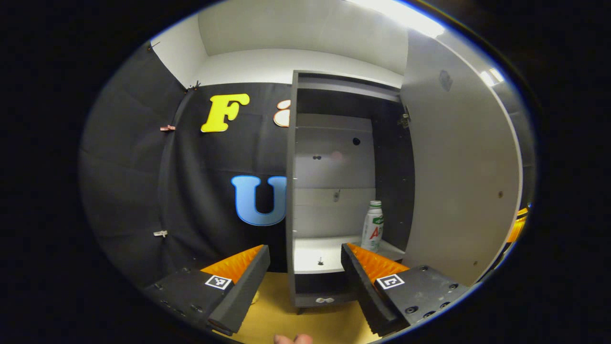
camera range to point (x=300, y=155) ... 62.6 centimetres
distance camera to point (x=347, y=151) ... 63.7 centimetres
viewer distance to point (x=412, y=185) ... 37.5 centimetres
